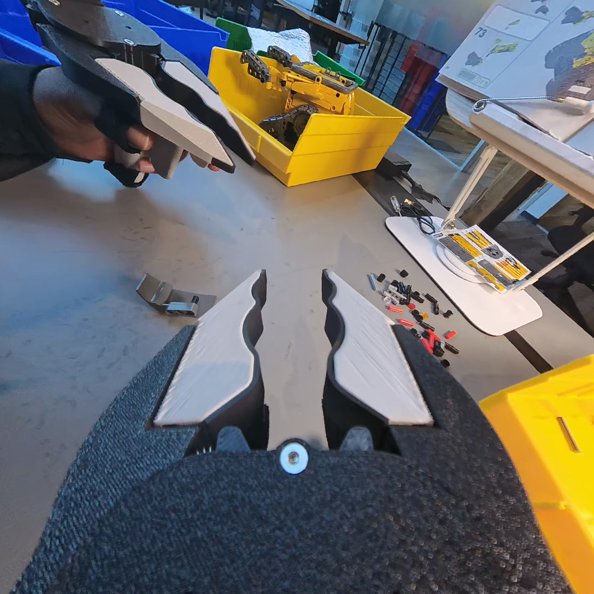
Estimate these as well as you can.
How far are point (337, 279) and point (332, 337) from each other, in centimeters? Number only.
2.9
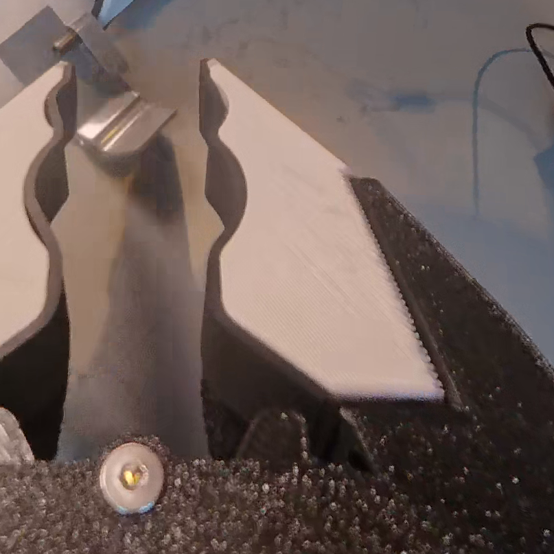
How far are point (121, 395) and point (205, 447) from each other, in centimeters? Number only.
2.6
